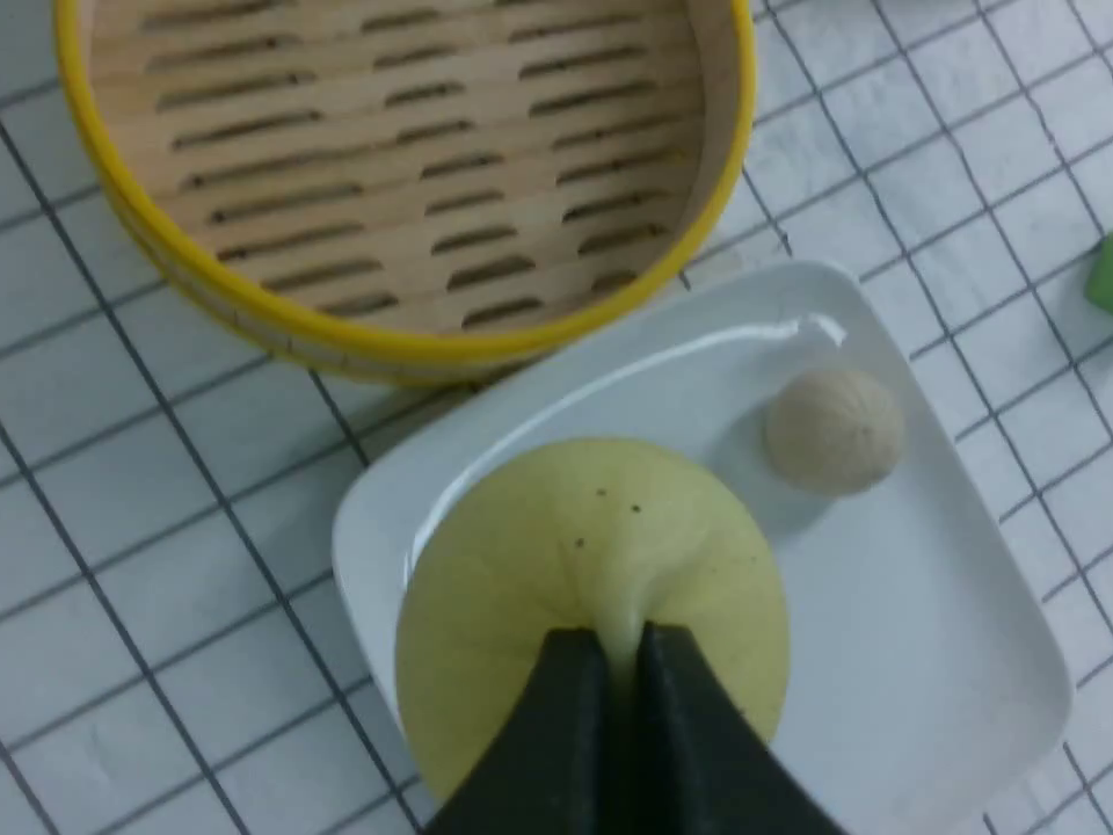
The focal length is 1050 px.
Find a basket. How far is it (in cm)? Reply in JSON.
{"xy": [416, 178], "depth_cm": 35.3}
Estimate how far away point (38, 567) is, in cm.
33.2
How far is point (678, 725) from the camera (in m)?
0.092
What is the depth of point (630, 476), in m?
0.122
